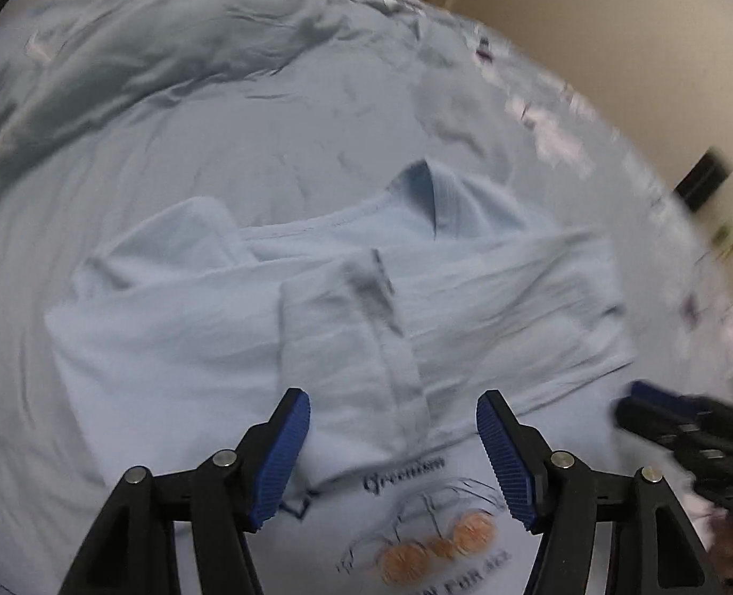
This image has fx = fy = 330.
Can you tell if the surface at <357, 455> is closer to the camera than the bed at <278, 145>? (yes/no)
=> Yes
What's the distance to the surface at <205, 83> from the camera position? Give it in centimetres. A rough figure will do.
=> 28 centimetres
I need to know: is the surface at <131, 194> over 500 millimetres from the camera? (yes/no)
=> No
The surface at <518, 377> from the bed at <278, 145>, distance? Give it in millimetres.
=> 251 millimetres
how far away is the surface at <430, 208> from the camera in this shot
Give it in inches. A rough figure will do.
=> 8 inches
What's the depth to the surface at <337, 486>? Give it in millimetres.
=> 138 millimetres
